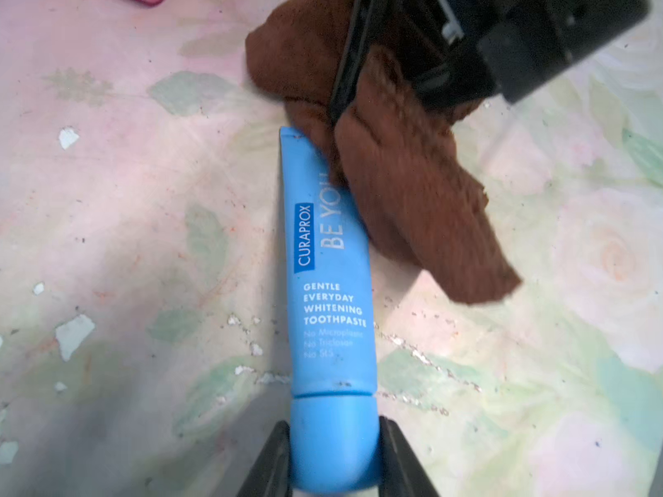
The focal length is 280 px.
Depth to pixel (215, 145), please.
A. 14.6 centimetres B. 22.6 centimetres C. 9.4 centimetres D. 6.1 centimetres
A
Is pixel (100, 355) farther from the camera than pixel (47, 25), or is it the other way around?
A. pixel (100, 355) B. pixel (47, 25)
B
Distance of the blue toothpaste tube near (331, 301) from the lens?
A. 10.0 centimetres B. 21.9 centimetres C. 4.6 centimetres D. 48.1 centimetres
A
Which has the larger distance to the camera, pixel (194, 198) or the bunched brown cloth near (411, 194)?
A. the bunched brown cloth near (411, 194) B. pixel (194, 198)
B
